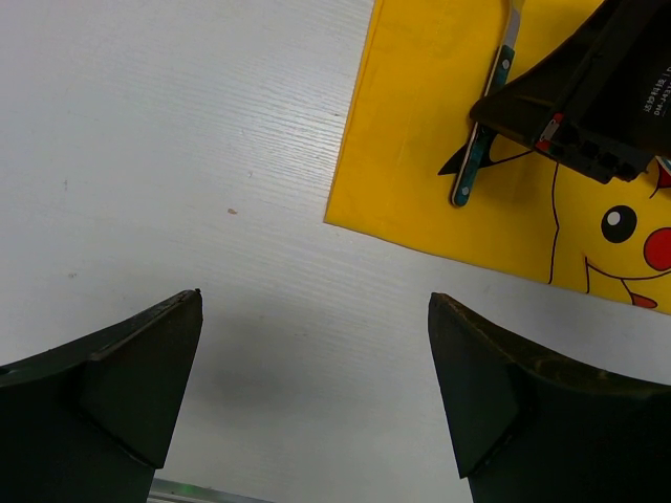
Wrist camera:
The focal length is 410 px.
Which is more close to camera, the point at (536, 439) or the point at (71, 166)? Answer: point at (536, 439)
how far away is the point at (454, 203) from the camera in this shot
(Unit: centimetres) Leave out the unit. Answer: 30.1
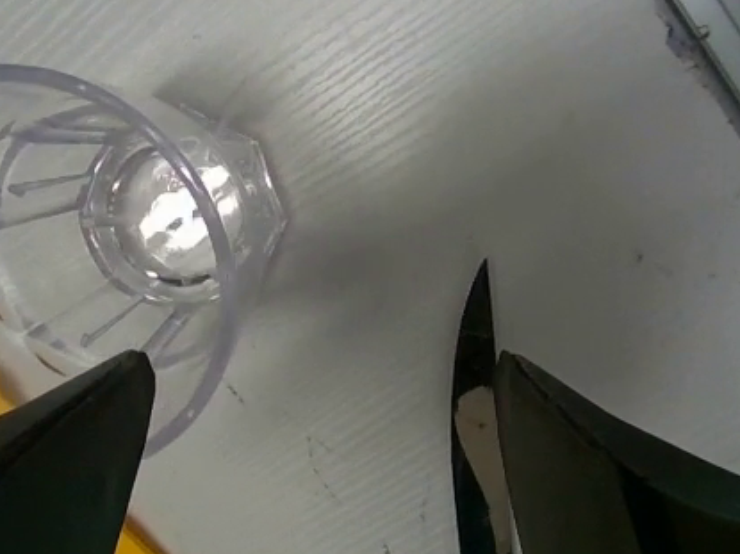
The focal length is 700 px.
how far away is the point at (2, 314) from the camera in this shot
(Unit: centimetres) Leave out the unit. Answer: 23.4
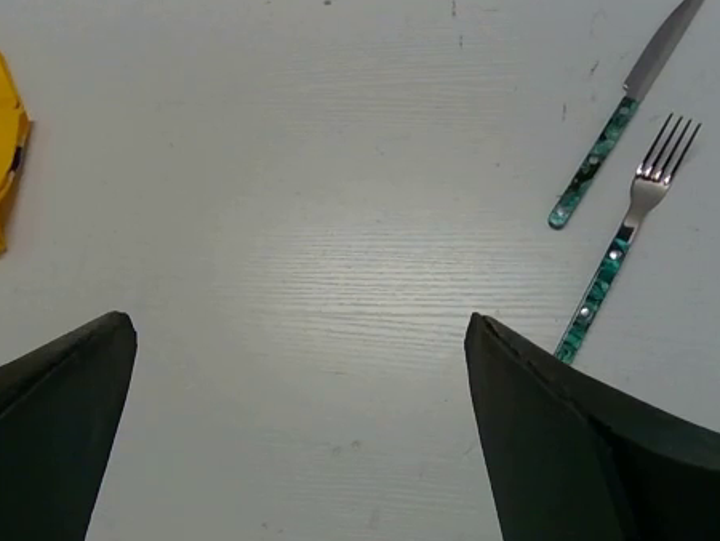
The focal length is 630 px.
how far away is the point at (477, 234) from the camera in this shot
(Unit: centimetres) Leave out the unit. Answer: 47.5
